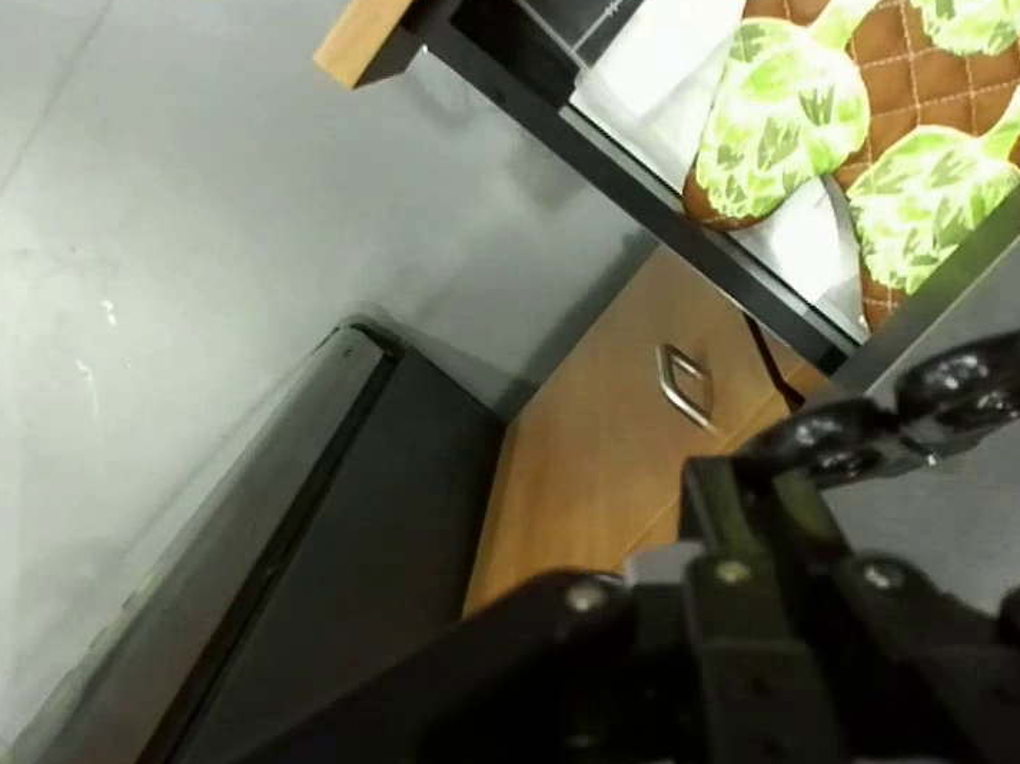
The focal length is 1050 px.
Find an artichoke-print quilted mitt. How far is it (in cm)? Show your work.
Location: (790, 109)
Edges: (723, 72), (868, 120)
Apparent span = sqrt((868 - 723)^2 + (120 - 72)^2) = 153 px
Physical span ≈ 6.4 cm
Depth = focal length * physical span / apparent span = 1050 * 6.4 / 153 = 43.9 cm
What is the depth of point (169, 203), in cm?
126.0
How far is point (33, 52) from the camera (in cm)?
119.7
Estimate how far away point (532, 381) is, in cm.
132.8
